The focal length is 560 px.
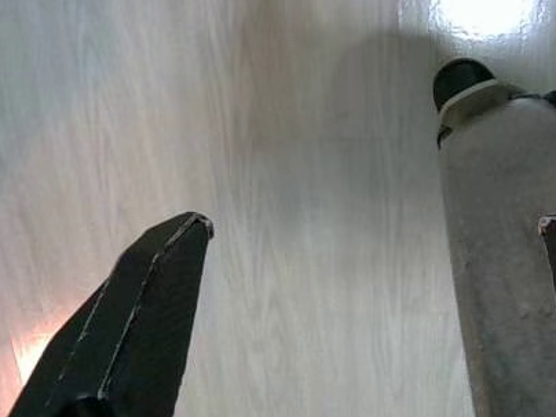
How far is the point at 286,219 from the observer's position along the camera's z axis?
64.7 cm

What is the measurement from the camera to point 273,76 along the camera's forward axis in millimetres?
588

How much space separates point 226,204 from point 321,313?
175 millimetres

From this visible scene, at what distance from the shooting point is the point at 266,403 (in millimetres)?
743

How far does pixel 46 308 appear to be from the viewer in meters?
0.743

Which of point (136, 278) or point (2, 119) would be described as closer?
point (136, 278)

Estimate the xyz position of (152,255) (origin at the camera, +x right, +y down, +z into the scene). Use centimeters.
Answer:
(-1.9, 0.7, 9.0)

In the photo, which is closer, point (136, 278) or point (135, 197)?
point (136, 278)

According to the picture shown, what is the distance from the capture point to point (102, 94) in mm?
629

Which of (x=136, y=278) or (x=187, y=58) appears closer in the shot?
(x=136, y=278)

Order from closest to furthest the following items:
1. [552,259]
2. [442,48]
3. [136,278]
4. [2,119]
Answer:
[136,278]
[552,259]
[442,48]
[2,119]

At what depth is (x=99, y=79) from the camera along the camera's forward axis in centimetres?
62.3

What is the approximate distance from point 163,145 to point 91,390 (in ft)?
1.920

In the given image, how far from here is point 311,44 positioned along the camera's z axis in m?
0.567

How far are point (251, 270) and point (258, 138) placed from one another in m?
0.162

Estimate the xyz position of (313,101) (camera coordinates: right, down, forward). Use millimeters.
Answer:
(37, -114, 589)

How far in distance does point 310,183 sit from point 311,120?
73mm

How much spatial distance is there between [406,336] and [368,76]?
0.325m

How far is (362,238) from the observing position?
0.640 m

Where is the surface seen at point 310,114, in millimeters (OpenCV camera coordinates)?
(35, -100, 594)

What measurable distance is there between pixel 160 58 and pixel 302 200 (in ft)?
0.707

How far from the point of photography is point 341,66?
0.570 metres

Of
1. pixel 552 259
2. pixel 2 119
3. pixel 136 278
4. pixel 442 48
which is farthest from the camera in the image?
pixel 2 119
